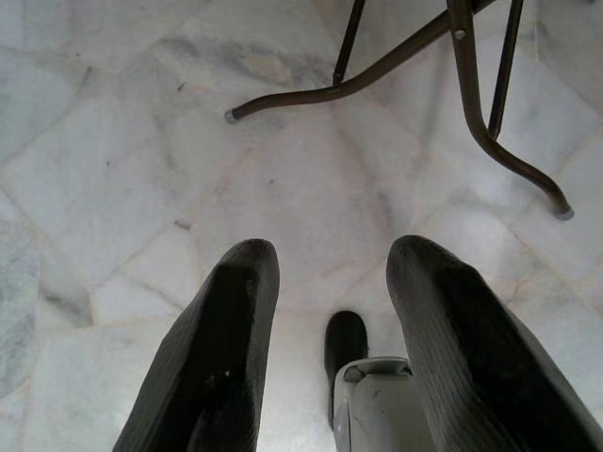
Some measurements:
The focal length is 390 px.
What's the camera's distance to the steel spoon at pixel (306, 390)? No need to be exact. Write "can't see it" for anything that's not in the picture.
can't see it
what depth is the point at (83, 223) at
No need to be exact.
Depth: 0.68 metres.
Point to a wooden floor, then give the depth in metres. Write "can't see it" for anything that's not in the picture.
can't see it
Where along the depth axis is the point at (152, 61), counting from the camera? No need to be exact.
Looks like 0.74 metres.
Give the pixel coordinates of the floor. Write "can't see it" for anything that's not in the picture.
(141, 141)
